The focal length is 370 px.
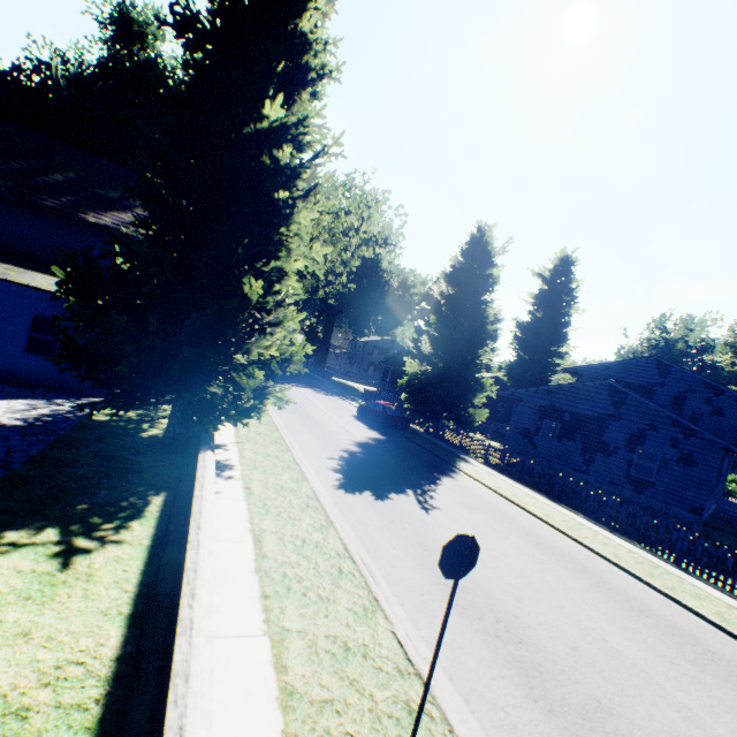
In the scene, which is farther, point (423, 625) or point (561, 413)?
point (561, 413)

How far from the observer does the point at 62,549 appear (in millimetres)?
5570

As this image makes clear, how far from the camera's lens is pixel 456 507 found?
12547 mm

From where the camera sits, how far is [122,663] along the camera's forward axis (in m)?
4.09

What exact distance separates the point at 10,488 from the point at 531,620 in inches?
395

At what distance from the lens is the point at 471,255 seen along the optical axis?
2673cm

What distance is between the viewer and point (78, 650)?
162 inches

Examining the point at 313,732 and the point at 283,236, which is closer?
the point at 313,732

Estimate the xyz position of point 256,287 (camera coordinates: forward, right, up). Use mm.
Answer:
(8789, -2678, 1936)

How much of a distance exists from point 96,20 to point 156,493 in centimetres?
4185

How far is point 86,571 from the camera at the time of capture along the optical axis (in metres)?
5.27

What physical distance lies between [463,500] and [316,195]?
37.9 feet

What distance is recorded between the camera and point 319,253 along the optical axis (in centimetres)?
1164

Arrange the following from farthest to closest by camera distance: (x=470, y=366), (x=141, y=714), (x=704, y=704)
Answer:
(x=470, y=366) → (x=704, y=704) → (x=141, y=714)

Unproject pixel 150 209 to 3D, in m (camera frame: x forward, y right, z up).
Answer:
(9.91, -5.87, 4.29)

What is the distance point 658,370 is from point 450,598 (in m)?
31.8

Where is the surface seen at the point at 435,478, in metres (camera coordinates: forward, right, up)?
(15.56, 2.85, -4.64)

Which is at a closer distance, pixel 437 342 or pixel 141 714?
pixel 141 714

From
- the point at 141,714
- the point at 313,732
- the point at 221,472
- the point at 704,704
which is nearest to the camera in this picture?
the point at 141,714

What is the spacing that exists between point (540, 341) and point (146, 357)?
47.5m

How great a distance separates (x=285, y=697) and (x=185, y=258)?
30.0 feet

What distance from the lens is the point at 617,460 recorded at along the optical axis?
20.3 metres

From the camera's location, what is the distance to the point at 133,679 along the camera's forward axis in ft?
12.9
